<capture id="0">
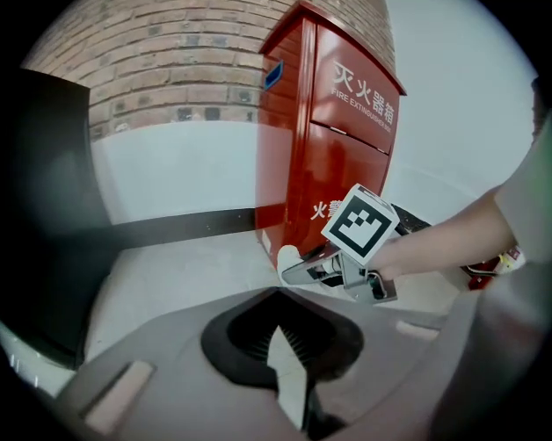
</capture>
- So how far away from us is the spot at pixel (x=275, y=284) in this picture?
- 29.3 cm
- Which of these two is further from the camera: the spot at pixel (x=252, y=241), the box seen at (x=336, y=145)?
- the spot at pixel (x=252, y=241)
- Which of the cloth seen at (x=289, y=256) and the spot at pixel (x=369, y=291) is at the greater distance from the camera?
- the cloth seen at (x=289, y=256)
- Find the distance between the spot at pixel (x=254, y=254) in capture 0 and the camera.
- 37.0 cm
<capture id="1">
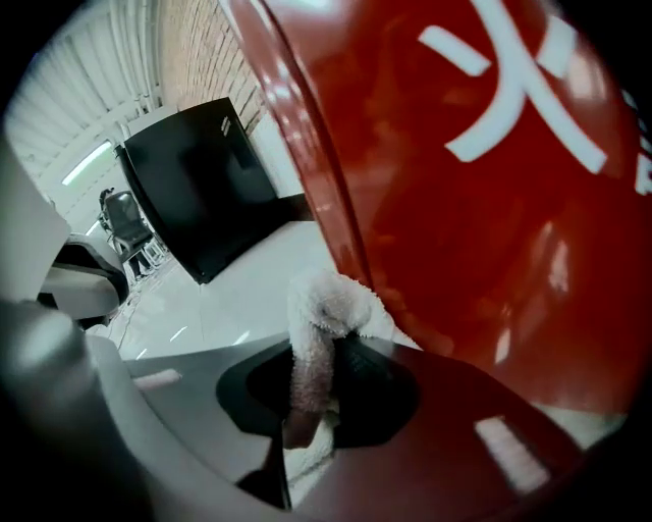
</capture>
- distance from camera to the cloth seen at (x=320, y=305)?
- 9.0 cm
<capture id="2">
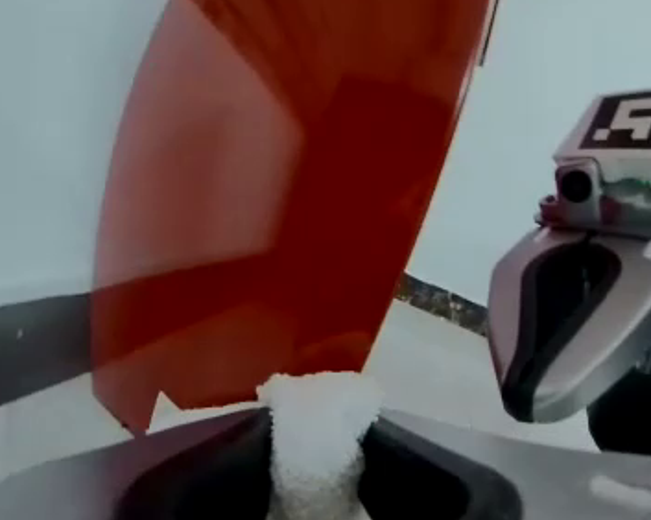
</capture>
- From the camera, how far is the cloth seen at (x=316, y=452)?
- 8.1 cm
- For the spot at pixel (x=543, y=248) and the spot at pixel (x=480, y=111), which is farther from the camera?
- the spot at pixel (x=480, y=111)
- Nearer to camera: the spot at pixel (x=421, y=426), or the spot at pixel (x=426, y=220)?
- the spot at pixel (x=421, y=426)
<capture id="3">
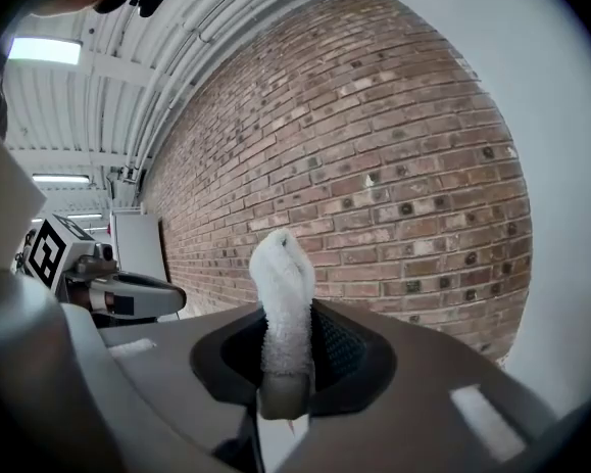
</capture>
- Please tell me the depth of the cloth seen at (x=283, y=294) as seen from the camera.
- 9.1 cm
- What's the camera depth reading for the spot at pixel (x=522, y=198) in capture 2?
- 80.5 cm
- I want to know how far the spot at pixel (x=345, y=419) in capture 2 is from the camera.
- 8.7 cm
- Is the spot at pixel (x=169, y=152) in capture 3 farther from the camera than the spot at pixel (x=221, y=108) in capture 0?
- yes
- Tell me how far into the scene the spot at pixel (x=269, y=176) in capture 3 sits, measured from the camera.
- 62.8 cm
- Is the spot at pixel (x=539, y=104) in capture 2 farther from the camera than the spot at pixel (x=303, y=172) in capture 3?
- yes
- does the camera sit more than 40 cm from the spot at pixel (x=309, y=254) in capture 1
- no
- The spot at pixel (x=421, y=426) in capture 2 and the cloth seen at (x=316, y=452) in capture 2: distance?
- 3.5 cm
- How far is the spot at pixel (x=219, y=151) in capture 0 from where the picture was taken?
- 33.5 cm
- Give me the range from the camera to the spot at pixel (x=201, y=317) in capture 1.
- 28.6 cm
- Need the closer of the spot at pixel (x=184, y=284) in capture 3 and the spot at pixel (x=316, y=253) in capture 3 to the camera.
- the spot at pixel (x=316, y=253) in capture 3
